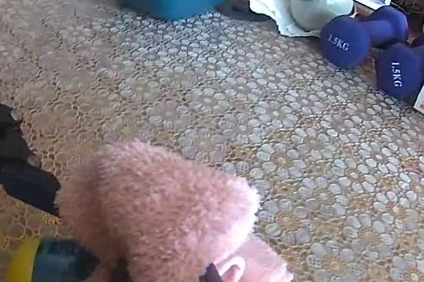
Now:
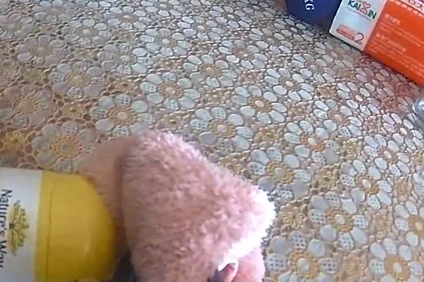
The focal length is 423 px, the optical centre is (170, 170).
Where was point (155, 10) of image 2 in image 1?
[265, 82]
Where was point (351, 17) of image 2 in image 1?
out of view
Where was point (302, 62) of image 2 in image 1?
[389, 136]
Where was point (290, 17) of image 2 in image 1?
[380, 91]
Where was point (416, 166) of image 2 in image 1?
out of view
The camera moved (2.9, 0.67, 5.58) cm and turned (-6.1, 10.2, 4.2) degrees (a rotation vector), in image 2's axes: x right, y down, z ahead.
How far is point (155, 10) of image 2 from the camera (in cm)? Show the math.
Same point in image 1: (265, 82)
Lens distortion: too large to triangulate
Estimated depth ≈ 38.4 cm
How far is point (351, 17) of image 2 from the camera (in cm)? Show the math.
Same point in image 1: out of view, so can't triangulate
Estimated depth ≈ 38.1 cm
